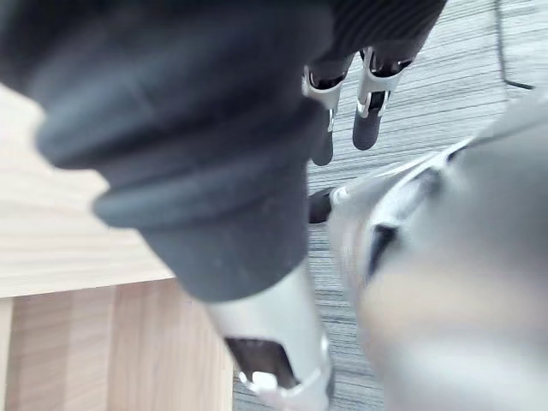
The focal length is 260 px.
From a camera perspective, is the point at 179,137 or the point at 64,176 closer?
the point at 179,137

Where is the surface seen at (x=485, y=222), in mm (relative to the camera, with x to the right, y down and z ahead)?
(90, 3, 106)

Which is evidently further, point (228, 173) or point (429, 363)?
point (429, 363)

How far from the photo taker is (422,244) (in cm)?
11.6

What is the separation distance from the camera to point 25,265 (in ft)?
0.955

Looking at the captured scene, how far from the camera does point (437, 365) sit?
3.65 inches

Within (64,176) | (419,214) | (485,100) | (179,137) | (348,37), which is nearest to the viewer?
(179,137)

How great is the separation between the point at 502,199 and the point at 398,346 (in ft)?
0.240

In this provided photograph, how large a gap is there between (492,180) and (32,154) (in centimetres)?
41.1

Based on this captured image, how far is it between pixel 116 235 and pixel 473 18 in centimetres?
82.9

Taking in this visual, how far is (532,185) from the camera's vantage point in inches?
3.75

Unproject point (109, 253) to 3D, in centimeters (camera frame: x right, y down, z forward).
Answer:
(-23.5, 5.6, 39.0)

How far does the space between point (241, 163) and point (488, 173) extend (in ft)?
0.420

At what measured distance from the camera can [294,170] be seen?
0.049 meters

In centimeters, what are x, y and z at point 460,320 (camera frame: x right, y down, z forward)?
(6.4, 3.5, 8.5)

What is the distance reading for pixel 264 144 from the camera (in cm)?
4.5

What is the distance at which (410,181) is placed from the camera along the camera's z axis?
150 mm

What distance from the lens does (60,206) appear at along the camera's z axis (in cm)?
32.5

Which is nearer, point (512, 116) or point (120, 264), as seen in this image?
point (512, 116)

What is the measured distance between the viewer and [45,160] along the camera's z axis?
51mm

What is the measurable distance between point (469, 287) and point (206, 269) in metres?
0.093

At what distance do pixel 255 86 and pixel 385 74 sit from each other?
11.4cm

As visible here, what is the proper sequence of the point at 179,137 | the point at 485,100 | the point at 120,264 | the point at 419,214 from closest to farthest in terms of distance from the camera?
the point at 179,137, the point at 419,214, the point at 120,264, the point at 485,100
